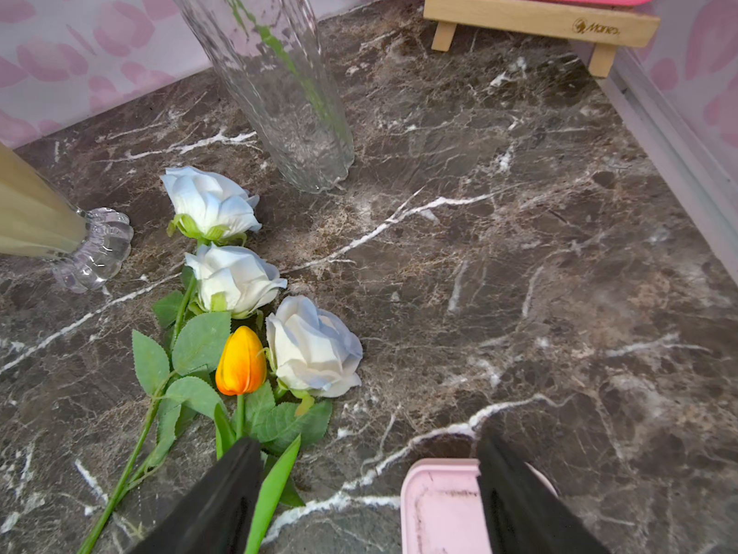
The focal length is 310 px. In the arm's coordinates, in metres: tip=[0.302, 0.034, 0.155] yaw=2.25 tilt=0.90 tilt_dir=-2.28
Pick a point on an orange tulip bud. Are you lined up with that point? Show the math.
Orange tulip bud: at (242, 360)
Spot straight below the gripper: (407, 437)
Error right in the picture ≈ -0.111 m
Error up in the picture ≈ 0.046 m
Picture right, in the arm's axes = (cos(yaw), sin(yaw)) = (cos(2.25), sin(2.25)) = (-0.628, 0.778)
Picture up, in the arm's axes = (-sin(yaw), cos(yaw)) = (-0.778, -0.628)
Move = error right × picture right + error up × picture up = -0.111 × (-0.628, 0.778) + 0.046 × (-0.778, -0.628) = (0.034, -0.115) m
Target = tip + move = (0.302, 0.034) + (0.034, -0.115) = (0.336, -0.081) m
Distance to move = √(0.034² + (-0.115)²) = 0.120 m
Lined up (within 0.02 m)? 0.120 ≥ 0.02, so no
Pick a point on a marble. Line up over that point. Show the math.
Marble: at (534, 293)
Spot straight below the gripper: (407, 437)
Error right in the picture ≈ 0.101 m
Error up in the picture ≈ 0.095 m
Picture right, in the arm's axes = (cos(yaw), sin(yaw)) = (cos(2.25), sin(2.25)) = (-0.628, 0.778)
Picture up, in the arm's axes = (-sin(yaw), cos(yaw)) = (-0.778, -0.628)
Move = error right × picture right + error up × picture up = 0.101 × (-0.628, 0.778) + 0.095 × (-0.778, -0.628) = (-0.137, 0.019) m
Target = tip + move = (0.302, 0.034) + (-0.137, 0.019) = (0.165, 0.053) m
Distance to move = √((-0.137)² + 0.019²) = 0.138 m
Lined up before moving (within 0.02 m)? 0.138 ≥ 0.02, so no
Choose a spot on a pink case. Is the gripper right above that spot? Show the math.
Pink case: at (442, 510)
Spot straight below the gripper: (407, 437)
Error right in the picture ≈ 0.021 m
Error up in the picture ≈ -0.034 m
Picture right, in the arm's axes = (cos(yaw), sin(yaw)) = (cos(2.25), sin(2.25)) = (-0.628, 0.778)
Picture up, in the arm's axes = (-sin(yaw), cos(yaw)) = (-0.778, -0.628)
Move = error right × picture right + error up × picture up = 0.021 × (-0.628, 0.778) + (-0.034) × (-0.778, -0.628) = (0.013, 0.038) m
Target = tip + move = (0.302, 0.034) + (0.013, 0.038) = (0.315, 0.072) m
Distance to move = √(0.013² + 0.038²) = 0.040 m
Lined up (within 0.02 m)? 0.040 ≥ 0.02, so no
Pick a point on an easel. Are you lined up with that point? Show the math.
Easel: at (611, 27)
Spot straight below the gripper: (407, 437)
Error right in the picture ≈ 0.188 m
Error up in the picture ≈ 0.295 m
Picture right, in the arm's axes = (cos(yaw), sin(yaw)) = (cos(2.25), sin(2.25)) = (-0.628, 0.778)
Picture up, in the arm's axes = (-sin(yaw), cos(yaw)) = (-0.778, -0.628)
Move = error right × picture right + error up × picture up = 0.188 × (-0.628, 0.778) + 0.295 × (-0.778, -0.628) = (-0.348, -0.039) m
Target = tip + move = (0.302, 0.034) + (-0.348, -0.039) = (-0.046, -0.005) m
Distance to move = √((-0.348)² + (-0.039)²) = 0.350 m
Lined up (within 0.02 m)? 0.350 ≥ 0.02, so no
